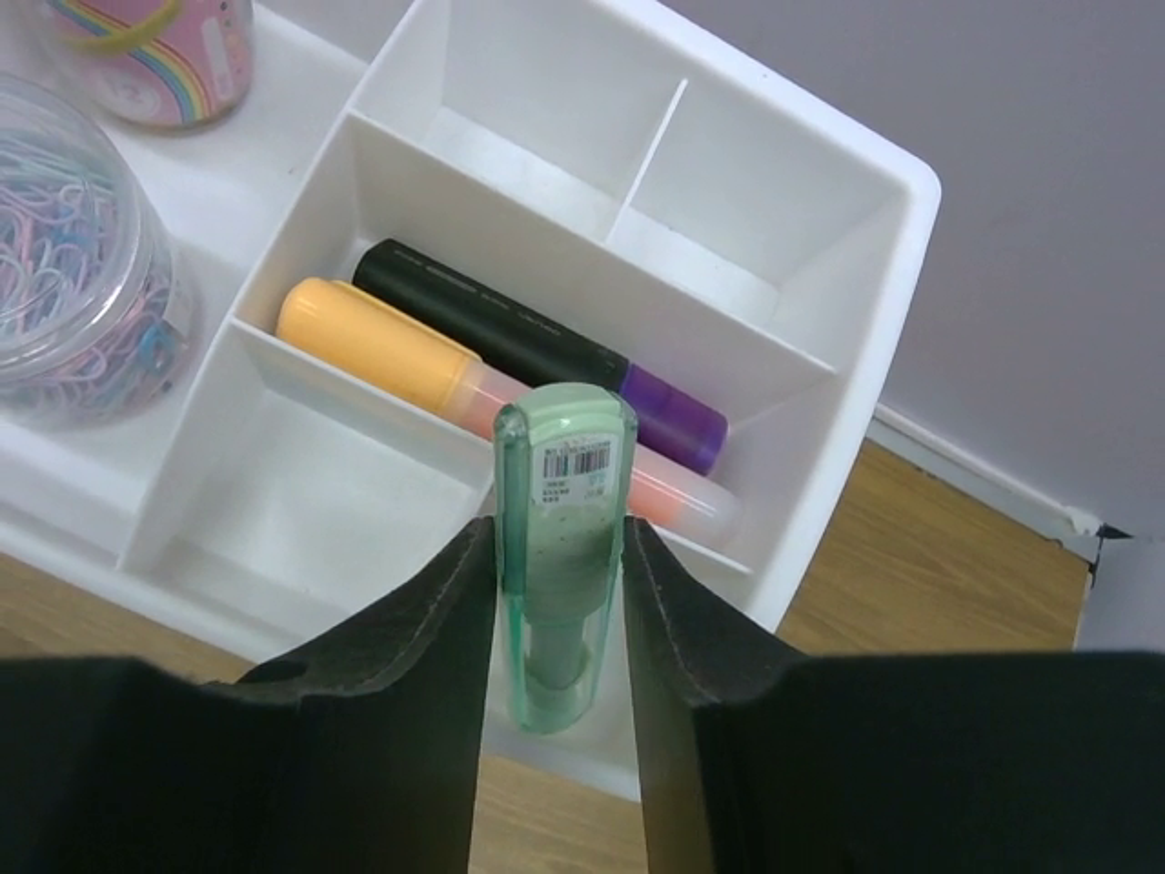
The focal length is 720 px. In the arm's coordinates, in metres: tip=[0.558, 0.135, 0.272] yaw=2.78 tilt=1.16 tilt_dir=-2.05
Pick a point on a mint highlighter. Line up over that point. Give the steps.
Mint highlighter: pixel (565, 441)
Where the gripper would land: (558, 535)
Error right in the picture ≈ -0.005 m
Error up in the picture ≈ 0.012 m
Picture right, in the arm's axes = (cos(yaw), sin(yaw)) = (cos(2.78), sin(2.78)) = (-0.935, 0.354)
Picture up, in the arm's axes = (-sin(yaw), cos(yaw)) = (-0.354, -0.935)
Move = error right · picture right + error up · picture up = -0.005 · (-0.935, 0.354) + 0.012 · (-0.354, -0.935) = (0.000, -0.013) m
Target = tip + move = (0.558, 0.135) + (0.000, -0.013) = (0.558, 0.122) m
Distance to move = √(0.000² + (-0.013)²) = 0.013 m
Lined up before the move (within 0.02 m)? 0.013 < 0.02, so yes
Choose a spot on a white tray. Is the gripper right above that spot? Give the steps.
White tray: pixel (588, 155)
Where the gripper would land: (558, 535)
Error right in the picture ≈ 0.013 m
Error up in the picture ≈ 0.109 m
Picture right, in the arm's axes = (cos(yaw), sin(yaw)) = (cos(2.78), sin(2.78)) = (-0.935, 0.354)
Picture up, in the arm's axes = (-sin(yaw), cos(yaw)) = (-0.354, -0.935)
Move = error right · picture right + error up · picture up = 0.013 · (-0.935, 0.354) + 0.109 · (-0.354, -0.935) = (-0.051, -0.097) m
Target = tip + move = (0.558, 0.135) + (-0.051, -0.097) = (0.507, 0.038) m
Distance to move = √((-0.051)² + (-0.097)²) = 0.110 m
Lined up (within 0.02 m)? 0.110 ≥ 0.02, so no
